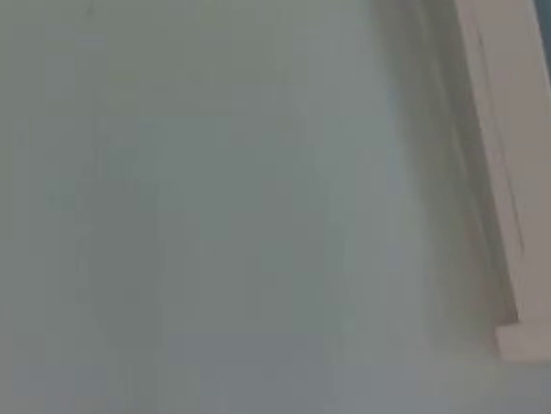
Q1. Is it more than 100 centimeters from the camera to point column 206, row 78? Write 1 for yes and 0 for no.
A1. 0

Q2. Is it more than 60 centimeters from the camera to point column 173, row 127? Write 1 for yes and 0 for no.
A2. 0

Q3. Is it more than 20 centimeters from the camera to point column 356, row 257? Write 1 for yes and 0 for no.
A3. 1

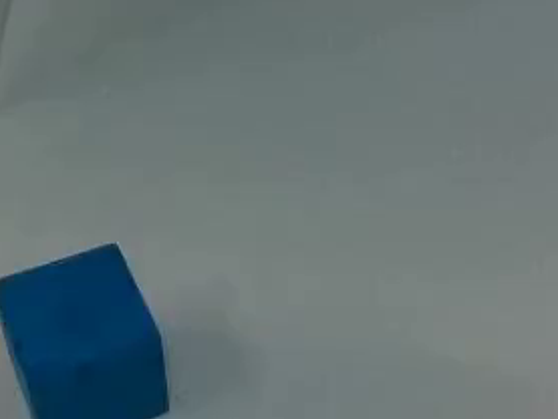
Q4. Is it more than 23 centimeters from the camera to point column 349, row 307? Write 1 for yes and 0 for no.
A4. 1

Q5. Is it more than 80 centimeters from the camera to the blue block at column 81, row 347? Write 1 for yes and 0 for no.
A5. 0

Q6. Is it more than 70 centimeters from the camera to point column 242, row 395? Write 1 for yes and 0 for no.
A6. 0

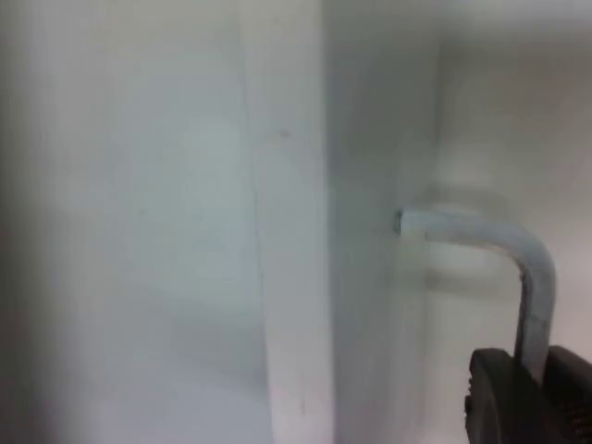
Q7. Is it more than 20 centimeters from the camera to point column 474, row 430? Write 1 for yes and 0 for no.
A7. 0

Q8. Is it more than 30 centimeters from the camera to point column 505, row 120? Write 1 for yes and 0 for no.
A8. 0

Q9. Is it more than 6 centimeters from the camera to point column 559, row 292? Write 1 for yes and 0 for no.
A9. 1

